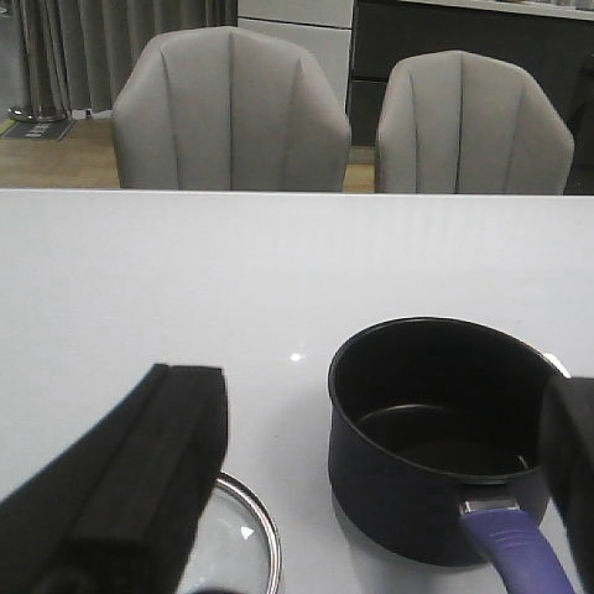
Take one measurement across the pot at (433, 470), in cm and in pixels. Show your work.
Real span ~ 17.0 cm
Edge pixels: (450, 319), (450, 564)
Span in the image = 564 - 319 = 245 px
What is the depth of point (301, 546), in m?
0.388
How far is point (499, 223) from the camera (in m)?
0.911
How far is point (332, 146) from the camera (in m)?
1.295
